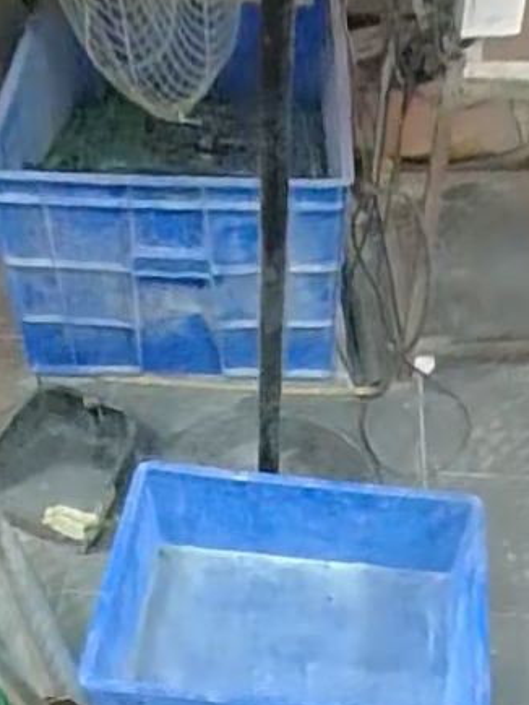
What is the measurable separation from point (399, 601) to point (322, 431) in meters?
0.532

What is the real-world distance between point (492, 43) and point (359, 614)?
34.49 inches

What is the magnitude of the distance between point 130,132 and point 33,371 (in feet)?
1.877

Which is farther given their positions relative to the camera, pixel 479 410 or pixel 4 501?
pixel 479 410

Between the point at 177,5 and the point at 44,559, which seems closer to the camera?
the point at 177,5

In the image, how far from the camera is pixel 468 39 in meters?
1.463

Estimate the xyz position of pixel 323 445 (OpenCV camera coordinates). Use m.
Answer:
(0.115, 0.182, 1.815)

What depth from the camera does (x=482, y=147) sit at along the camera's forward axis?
2.425 metres

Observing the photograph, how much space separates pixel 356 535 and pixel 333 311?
0.630 meters

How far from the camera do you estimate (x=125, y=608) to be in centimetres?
124.1

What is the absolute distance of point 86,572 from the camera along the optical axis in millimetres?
1587

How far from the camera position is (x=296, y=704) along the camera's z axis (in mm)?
1069

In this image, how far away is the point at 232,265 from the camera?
69.38 inches

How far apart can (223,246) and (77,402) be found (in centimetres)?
41.0

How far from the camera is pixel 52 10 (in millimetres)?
1821

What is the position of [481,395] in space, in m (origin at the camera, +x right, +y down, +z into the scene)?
(0.447, 0.090, 1.925)

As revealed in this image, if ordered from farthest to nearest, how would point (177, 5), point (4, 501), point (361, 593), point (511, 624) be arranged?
point (4, 501)
point (511, 624)
point (361, 593)
point (177, 5)

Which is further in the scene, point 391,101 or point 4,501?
point 391,101

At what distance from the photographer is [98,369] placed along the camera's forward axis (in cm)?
192.4

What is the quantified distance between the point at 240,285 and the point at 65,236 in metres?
0.324

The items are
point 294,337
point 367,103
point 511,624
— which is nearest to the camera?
point 511,624

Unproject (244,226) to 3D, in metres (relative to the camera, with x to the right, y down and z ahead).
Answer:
(-0.033, -0.213, 1.691)

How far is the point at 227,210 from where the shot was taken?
1.657 metres
